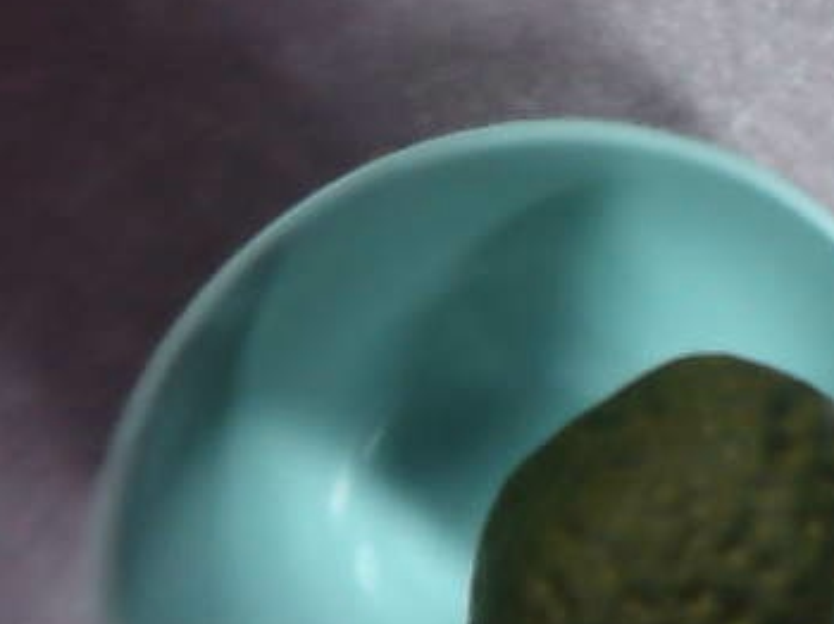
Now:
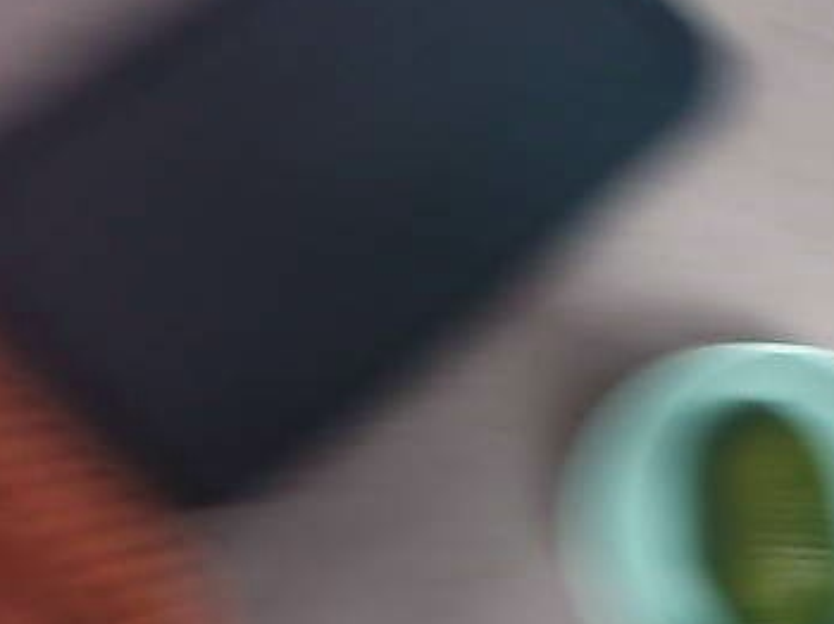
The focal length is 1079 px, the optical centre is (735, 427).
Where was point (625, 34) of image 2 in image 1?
out of view
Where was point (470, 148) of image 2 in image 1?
out of view
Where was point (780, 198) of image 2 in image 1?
out of view
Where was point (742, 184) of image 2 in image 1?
out of view
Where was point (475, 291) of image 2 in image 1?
out of view
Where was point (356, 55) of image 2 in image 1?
out of view
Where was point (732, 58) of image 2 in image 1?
out of view
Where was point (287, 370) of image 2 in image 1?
out of view
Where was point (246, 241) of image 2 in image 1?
out of view
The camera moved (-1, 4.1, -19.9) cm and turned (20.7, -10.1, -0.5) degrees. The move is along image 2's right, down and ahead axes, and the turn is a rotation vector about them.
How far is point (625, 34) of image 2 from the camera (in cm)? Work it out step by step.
Match in image 1: out of view, so can't triangulate
Depth by eye ≈ 43.0 cm
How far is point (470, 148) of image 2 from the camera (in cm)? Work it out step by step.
Match in image 1: out of view, so can't triangulate
Depth by eye ≈ 41.1 cm
